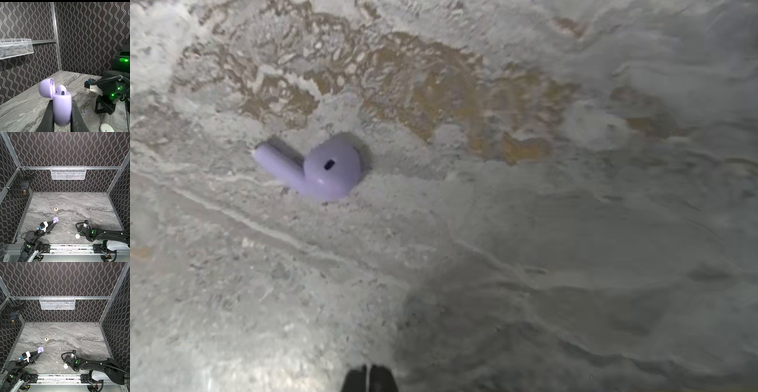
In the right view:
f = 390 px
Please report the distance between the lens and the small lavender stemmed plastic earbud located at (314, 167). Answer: 108 millimeters
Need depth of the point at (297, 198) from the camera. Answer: 113 millimeters
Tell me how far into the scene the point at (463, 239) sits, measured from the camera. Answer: 116 millimeters
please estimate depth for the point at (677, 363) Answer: 118 millimeters
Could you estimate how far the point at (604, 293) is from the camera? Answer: 117 millimeters
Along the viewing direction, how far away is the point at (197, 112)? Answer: 112 millimeters
